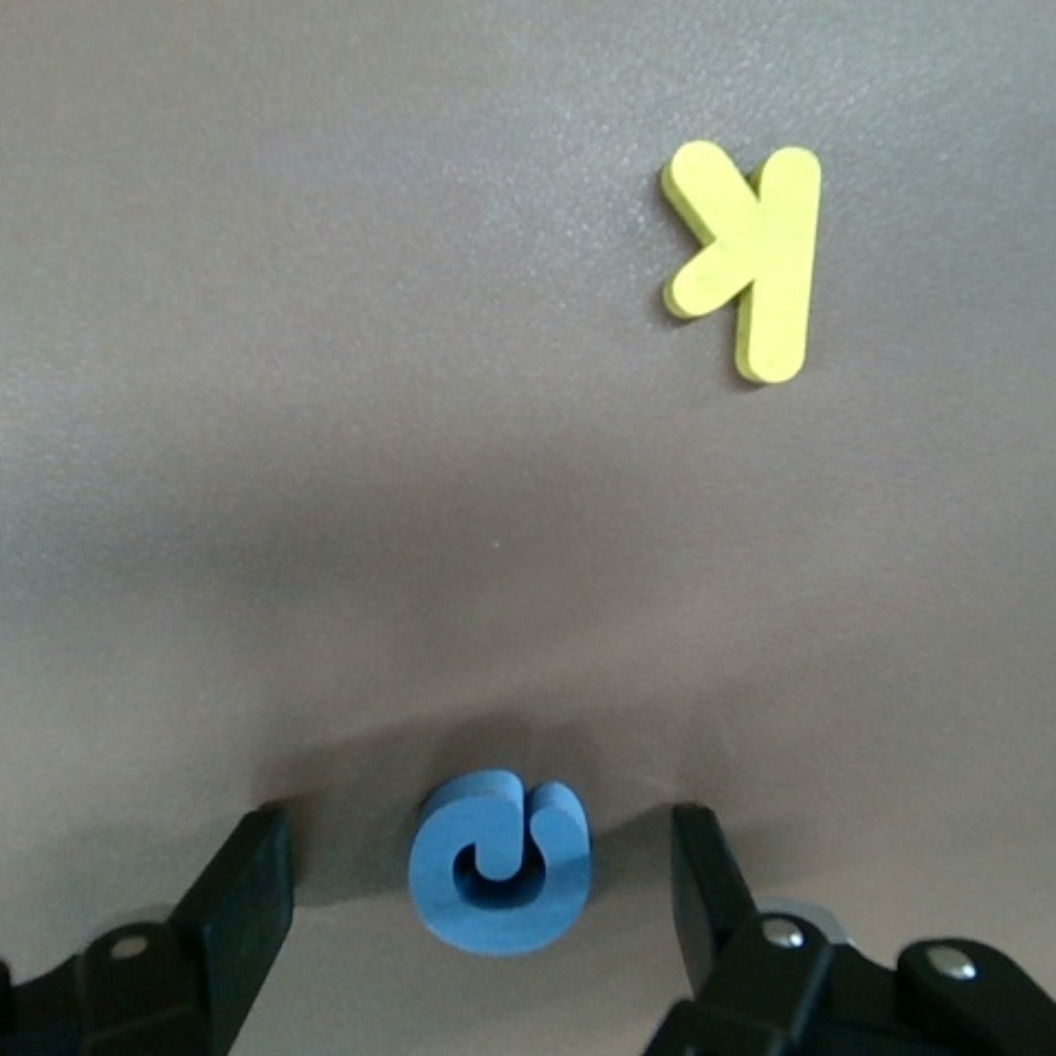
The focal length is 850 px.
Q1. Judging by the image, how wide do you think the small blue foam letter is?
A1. 3.0 cm

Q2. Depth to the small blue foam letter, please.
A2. 14.8 cm

